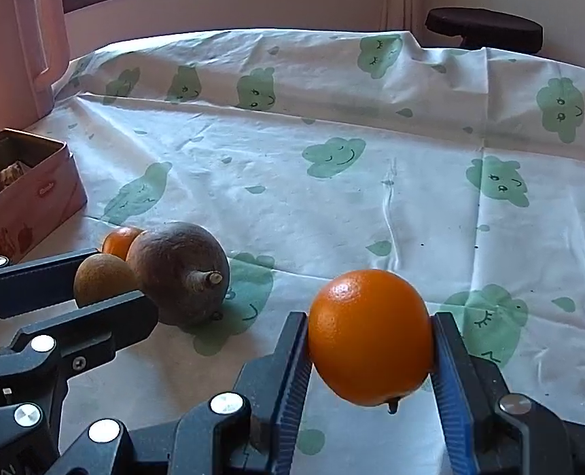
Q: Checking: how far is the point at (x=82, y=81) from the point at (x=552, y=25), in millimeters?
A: 2298 millimeters or so.
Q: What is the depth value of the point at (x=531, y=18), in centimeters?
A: The camera is 178.8 centimeters from the point at (x=531, y=18).
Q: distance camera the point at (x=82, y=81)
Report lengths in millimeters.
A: Looks like 484 millimeters.
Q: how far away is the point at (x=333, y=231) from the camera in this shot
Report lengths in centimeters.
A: Roughly 24.0 centimeters from the viewpoint.
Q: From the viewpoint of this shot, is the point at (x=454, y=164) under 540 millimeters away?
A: yes
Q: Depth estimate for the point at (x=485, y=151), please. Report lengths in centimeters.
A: 29.8 centimeters.
